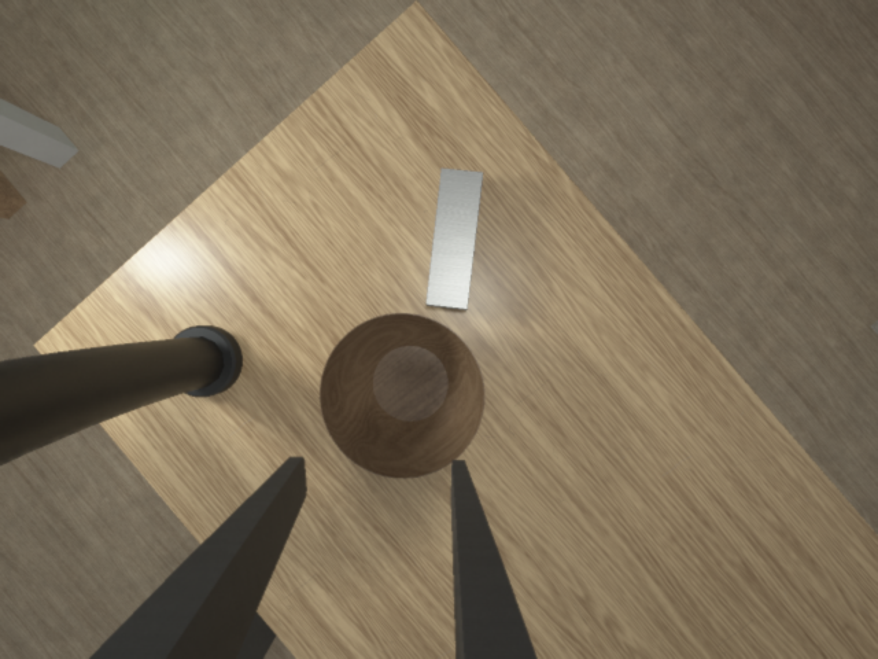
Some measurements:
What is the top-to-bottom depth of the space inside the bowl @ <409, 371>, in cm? Roughly 8.3 cm.
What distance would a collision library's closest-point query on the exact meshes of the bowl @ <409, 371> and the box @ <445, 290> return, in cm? Roughly 2.0 cm.
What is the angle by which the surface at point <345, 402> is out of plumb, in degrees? Roughly 27°.
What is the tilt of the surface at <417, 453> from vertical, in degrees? Roughly 25°.
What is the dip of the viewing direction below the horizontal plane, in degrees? Roughly 88°.
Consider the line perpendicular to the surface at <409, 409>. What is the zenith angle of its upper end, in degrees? Roughly 0°.
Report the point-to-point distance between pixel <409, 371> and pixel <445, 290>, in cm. Roughly 11.5 cm.
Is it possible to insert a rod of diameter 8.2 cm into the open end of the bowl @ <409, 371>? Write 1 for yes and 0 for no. 1
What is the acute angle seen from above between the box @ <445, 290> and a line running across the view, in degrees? Roughly 83°.
